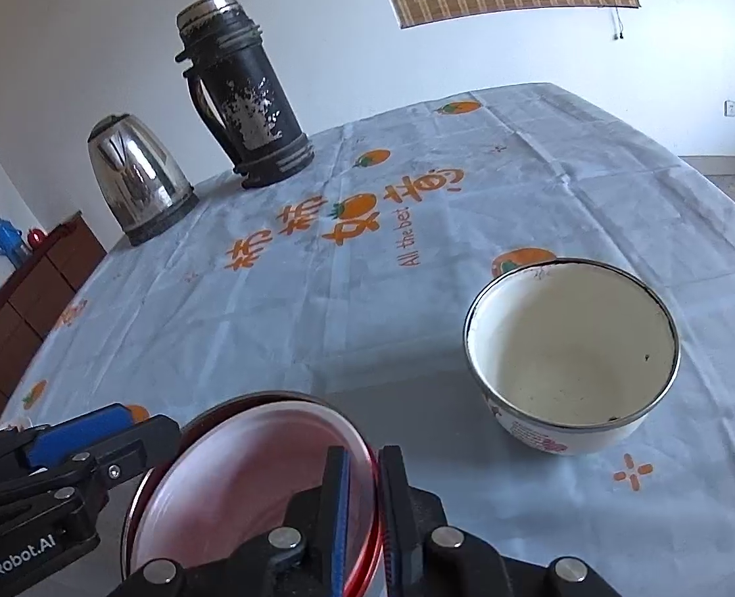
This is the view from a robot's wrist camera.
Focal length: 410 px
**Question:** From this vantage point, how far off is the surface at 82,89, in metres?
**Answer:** Approx. 1.597 m

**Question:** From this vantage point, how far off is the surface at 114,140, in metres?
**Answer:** Approx. 0.562 m

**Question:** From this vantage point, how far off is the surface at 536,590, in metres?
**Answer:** Approx. 0.059 m

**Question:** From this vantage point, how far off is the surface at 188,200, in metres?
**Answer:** Approx. 0.695 m

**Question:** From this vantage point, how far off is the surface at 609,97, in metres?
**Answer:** Approx. 1.548 m

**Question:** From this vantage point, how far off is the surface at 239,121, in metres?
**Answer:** Approx. 0.555 m

